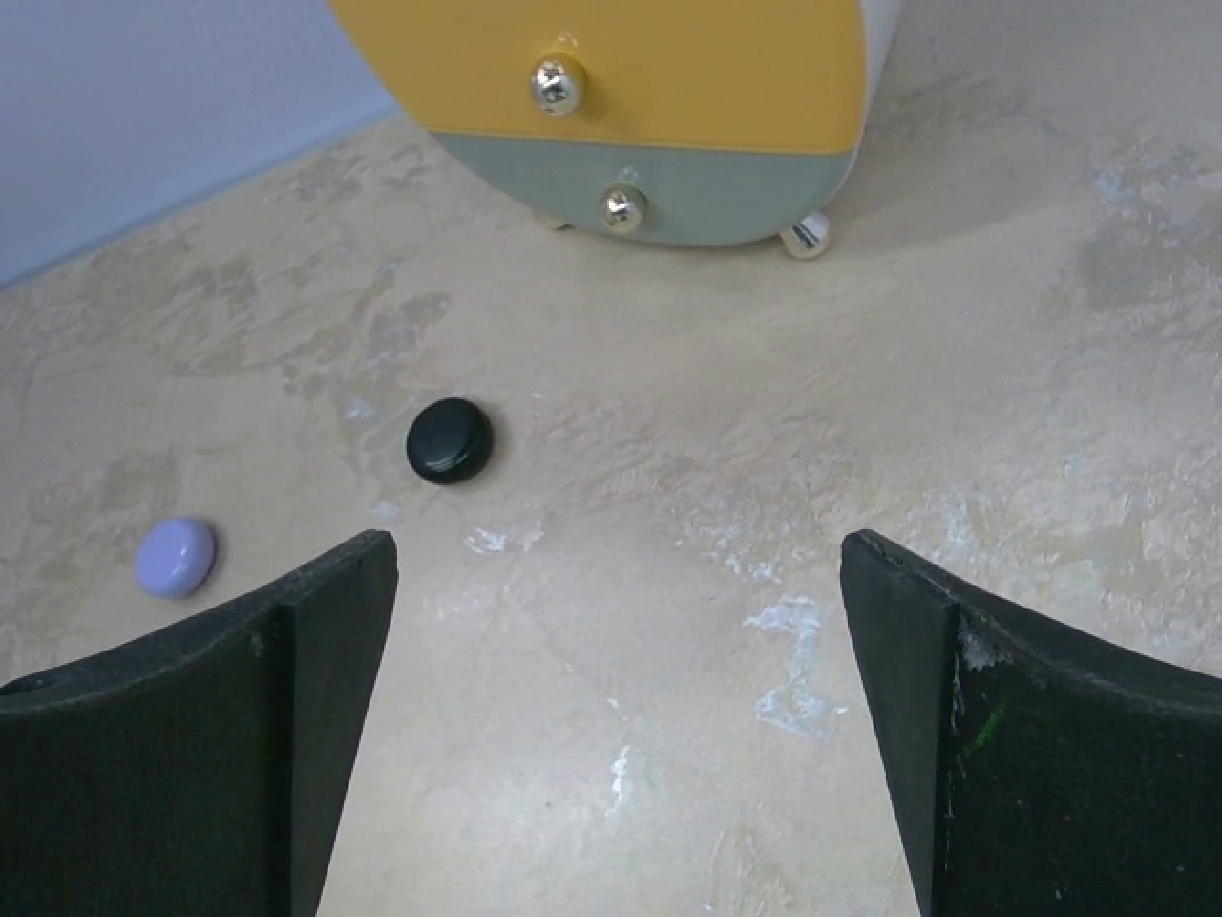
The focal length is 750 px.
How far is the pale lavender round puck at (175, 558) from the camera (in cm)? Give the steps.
True size: about 4.7 cm
Endpoints: (175, 518), (175, 597)
Size in pixels = 597 - 518 = 79 px
Distance = focal length * true size / size in pixels = 750 * 4.7 / 79 = 44.6 cm
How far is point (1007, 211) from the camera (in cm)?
35.9
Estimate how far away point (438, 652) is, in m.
0.380
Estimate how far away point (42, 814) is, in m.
0.061
